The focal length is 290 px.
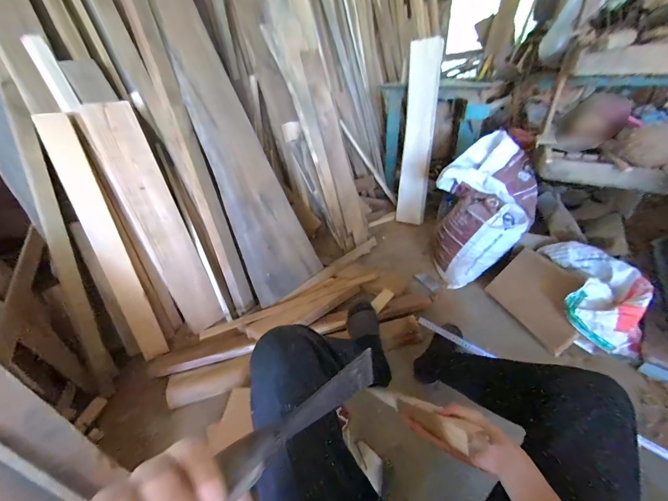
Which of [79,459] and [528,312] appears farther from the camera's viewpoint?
[528,312]

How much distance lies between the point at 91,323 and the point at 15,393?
340 millimetres

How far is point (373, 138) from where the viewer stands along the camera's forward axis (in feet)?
6.92

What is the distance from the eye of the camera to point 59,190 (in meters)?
0.82

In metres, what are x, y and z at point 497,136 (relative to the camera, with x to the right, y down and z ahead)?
(0.713, -0.496, 1.253)

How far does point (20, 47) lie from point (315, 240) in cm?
130.7

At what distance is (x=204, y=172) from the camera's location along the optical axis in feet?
3.46

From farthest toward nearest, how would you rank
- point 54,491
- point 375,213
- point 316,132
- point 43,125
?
point 375,213 → point 316,132 → point 43,125 → point 54,491

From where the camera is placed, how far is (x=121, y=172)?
91.4 cm

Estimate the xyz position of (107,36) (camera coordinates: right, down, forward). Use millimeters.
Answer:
(-739, -699, 939)

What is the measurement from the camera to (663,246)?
3.539ft

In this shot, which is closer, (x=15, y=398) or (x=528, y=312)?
(x=15, y=398)

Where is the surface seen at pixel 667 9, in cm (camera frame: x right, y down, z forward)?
(88.2, -63.6, 76.1)

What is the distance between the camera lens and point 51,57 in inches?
31.27

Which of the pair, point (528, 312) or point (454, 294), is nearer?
point (454, 294)

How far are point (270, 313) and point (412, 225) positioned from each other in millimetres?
1065

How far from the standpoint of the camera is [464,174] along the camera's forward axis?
4.167ft

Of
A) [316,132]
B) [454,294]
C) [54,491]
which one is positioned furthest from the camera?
[316,132]

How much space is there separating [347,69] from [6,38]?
1.67m

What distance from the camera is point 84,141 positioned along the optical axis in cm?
85.8

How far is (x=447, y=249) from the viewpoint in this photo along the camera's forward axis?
1312mm

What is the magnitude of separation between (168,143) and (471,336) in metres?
1.41

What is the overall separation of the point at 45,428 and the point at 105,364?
0.34 metres
